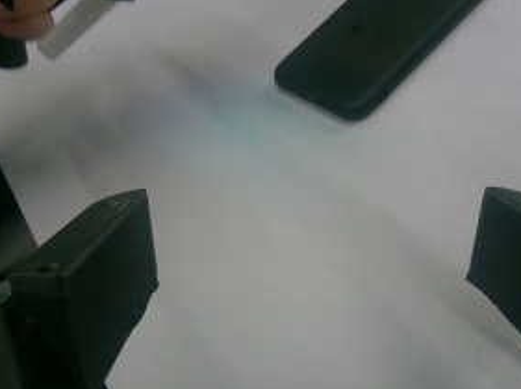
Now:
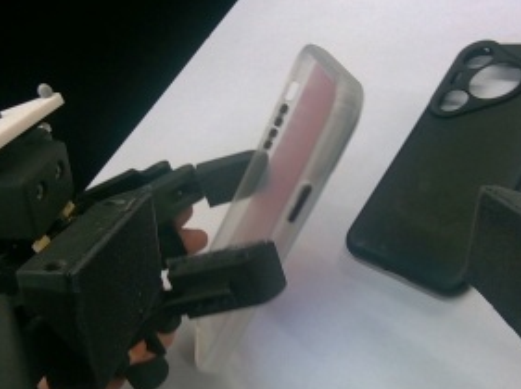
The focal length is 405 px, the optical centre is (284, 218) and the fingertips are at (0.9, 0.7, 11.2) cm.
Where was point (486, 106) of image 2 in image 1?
out of view
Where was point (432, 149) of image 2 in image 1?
[371, 2]
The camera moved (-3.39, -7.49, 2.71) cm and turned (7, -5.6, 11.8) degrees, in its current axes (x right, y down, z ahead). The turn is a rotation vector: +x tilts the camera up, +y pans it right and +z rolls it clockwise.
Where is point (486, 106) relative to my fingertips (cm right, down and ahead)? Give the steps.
In image 1: out of view, so can't triangulate
Estimated depth ≈ 23.4 cm
Right of the camera = (x − centre x) × depth / focal length = (486 − 284) × 23.4 / 405 = 11.7 cm
Down from the camera = (y − centre y) × depth / focal length = (106 − 218) × 23.4 / 405 = -6.5 cm
From the fingertips = (right, down, depth) − fingertips = (11.7, -6.5, 23.4) − (0.9, 0.7, 11.2) = (10.8, -7.2, 12.2) cm
If I closed now, would that point be between the fingertips? no
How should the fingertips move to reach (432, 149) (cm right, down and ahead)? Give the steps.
In image 1: (371, 2)
Lens distortion: small
Without the rotation = (371, 2) rotated by (-7, 5.6, -11.8) degrees = (367, 42)
Parallax in y = 42 − 149 = -107 px
Pixels from centre = 42 − 218 = -176 px
Depth = (focal length × move down − pixels from centre × move ahead) / parallax = (405 × (-7.49) − (-176) × 2.71) / (-107) = (-3033.45 − (-476.96)) / (-107) = -2556.49 / (-107) = 23.9 cm
Right of the camera = (x − centre x) × depth / focal length = (432 − 284) × 23.9 / 405 = 8.7 cm
Down from the camera = (y − centre y) × depth / focal length = (149 − 218) × 23.9 / 405 = -4.1 cm
From the fingertips = (right, down, depth) − fingertips = (8.7, -4.1, 23.9) − (0.9, 0.7, 11.2) = (7.8, -4.8, 12.7) cm
If I closed now, would that point be between the fingertips? no
